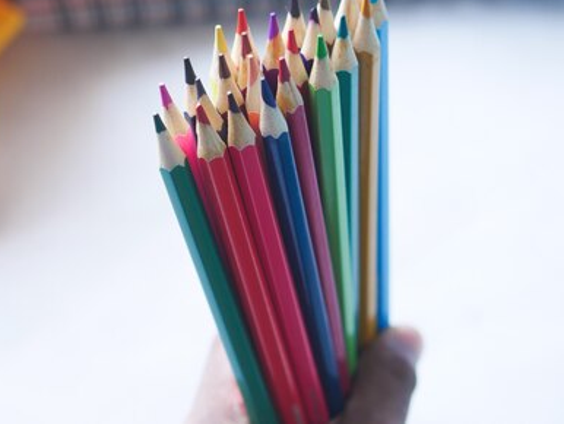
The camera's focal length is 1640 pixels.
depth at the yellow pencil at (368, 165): 51.5 centimeters
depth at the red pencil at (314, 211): 49.5 centimeters
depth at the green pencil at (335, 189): 49.8 centimeters
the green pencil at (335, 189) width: 0.6 centimeters
